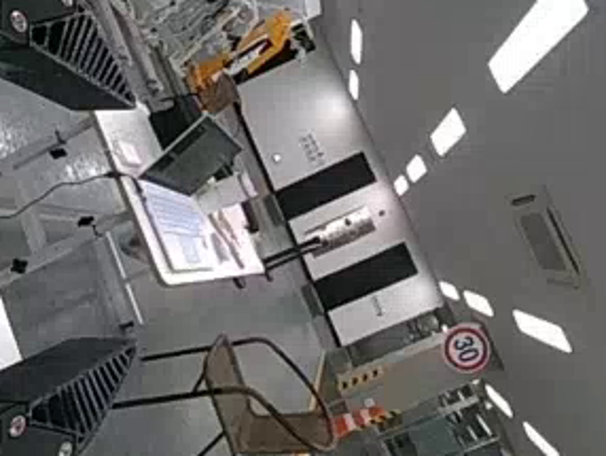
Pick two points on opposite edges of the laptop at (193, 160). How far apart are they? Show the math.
Physical size ~ 21.5 cm
Opposite edges: (168, 186), (223, 131)
Size in pixels = sqrt((223 - 168)**2 + (186 - 131)**2) = 78 px
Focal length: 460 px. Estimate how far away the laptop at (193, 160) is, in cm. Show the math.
Depth = focal length * physical size / size in pixels = 460 * 21.5 / 78 = 126.8 cm
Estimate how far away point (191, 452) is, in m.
2.249
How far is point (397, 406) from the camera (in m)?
7.569
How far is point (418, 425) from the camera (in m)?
9.789
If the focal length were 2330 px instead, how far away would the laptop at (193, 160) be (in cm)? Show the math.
Depth = focal length * physical size / size in pixels = 2330 * 21.5 / 78 = 642.2 cm
